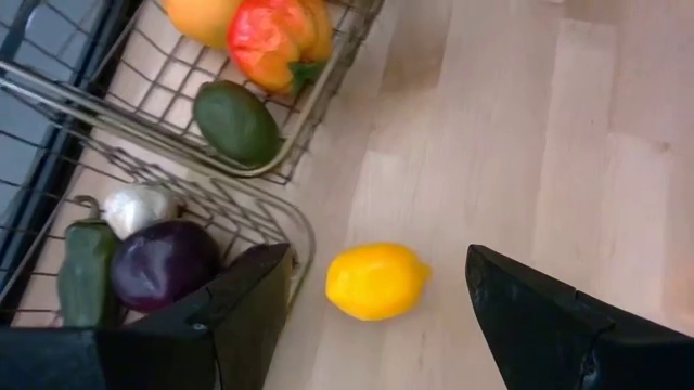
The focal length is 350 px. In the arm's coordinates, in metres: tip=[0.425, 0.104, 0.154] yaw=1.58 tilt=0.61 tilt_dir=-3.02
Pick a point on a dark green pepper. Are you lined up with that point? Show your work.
Dark green pepper: at (85, 290)
Going straight down, the gripper lands at: (382, 275)
Error right in the image ≈ -0.205 m
Error up in the image ≈ -0.009 m
Image right, in the arm's axes = (cos(yaw), sin(yaw)) = (cos(1.58), sin(1.58)) = (-0.009, 1.000)
Image up, in the arm's axes = (-sin(yaw), cos(yaw)) = (-1.000, -0.009)
Move = error right · image right + error up · image up = -0.205 · (-0.009, 1.000) + (-0.009) · (-1.000, -0.009) = (0.011, -0.205) m
New position = tip + move = (0.425, 0.104) + (0.011, -0.205) = (0.436, -0.101) m
Length of the move = √(0.011² + (-0.205)²) = 0.205 m
Lined up (within 0.02 m)? 0.205 ≥ 0.02, so no
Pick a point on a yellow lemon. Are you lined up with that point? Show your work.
Yellow lemon: at (376, 271)
Going straight down, the gripper lands at: (382, 275)
Error right in the image ≈ -0.004 m
Error up in the image ≈ 0.003 m
Image right, in the arm's axes = (cos(yaw), sin(yaw)) = (cos(1.58), sin(1.58)) = (-0.009, 1.000)
Image up, in the arm's axes = (-sin(yaw), cos(yaw)) = (-1.000, -0.009)
Move = error right · image right + error up · image up = -0.004 · (-0.009, 1.000) + 0.003 · (-1.000, -0.009) = (-0.003, -0.004) m
New position = tip + move = (0.425, 0.104) + (-0.003, -0.004) = (0.422, 0.100) m
Length of the move = √((-0.003)² + (-0.004)²) = 0.005 m
Lined up (within 0.02 m)? 0.005 < 0.02, so yes
